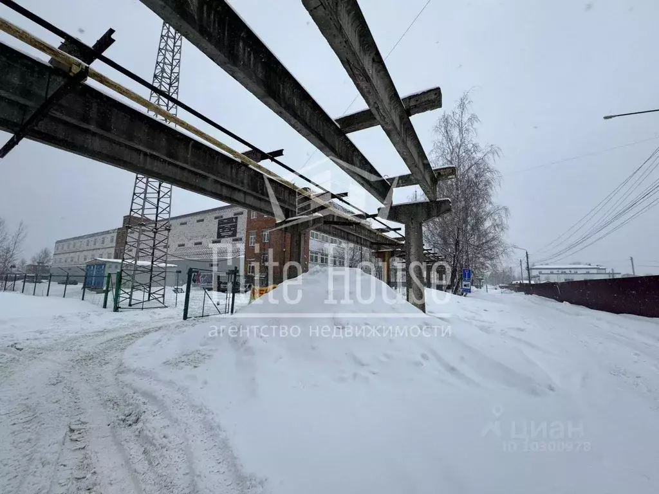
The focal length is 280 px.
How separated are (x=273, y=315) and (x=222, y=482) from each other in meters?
3.66

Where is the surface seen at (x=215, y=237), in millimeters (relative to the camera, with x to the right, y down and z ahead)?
(-15663, -1287, 39125)

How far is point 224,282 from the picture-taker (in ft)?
82.9

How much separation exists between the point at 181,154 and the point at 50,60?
7.02 feet

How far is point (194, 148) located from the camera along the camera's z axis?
6016 mm

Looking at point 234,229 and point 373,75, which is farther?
point 234,229

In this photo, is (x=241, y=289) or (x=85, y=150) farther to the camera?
(x=241, y=289)

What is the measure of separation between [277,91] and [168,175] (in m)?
3.92

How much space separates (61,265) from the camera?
2511 inches

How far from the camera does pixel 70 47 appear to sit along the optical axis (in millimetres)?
3430

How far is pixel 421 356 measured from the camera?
449 cm

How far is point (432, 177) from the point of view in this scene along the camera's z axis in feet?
25.5

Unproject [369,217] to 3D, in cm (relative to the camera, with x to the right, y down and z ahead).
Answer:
(150, -109, 1055)

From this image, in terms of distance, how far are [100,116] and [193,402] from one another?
15.5ft

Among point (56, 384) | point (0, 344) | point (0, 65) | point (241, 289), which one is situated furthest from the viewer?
point (241, 289)

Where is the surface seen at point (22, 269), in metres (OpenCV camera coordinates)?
(-61.46, 4.57, 56.75)

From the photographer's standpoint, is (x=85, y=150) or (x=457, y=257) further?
(x=457, y=257)

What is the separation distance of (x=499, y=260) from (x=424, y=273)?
1503cm

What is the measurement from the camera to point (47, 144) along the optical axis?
4984mm

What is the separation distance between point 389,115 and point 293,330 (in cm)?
407

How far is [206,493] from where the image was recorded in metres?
2.33

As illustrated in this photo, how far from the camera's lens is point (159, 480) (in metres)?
2.51

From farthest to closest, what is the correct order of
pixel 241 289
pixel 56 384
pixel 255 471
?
pixel 241 289 → pixel 56 384 → pixel 255 471
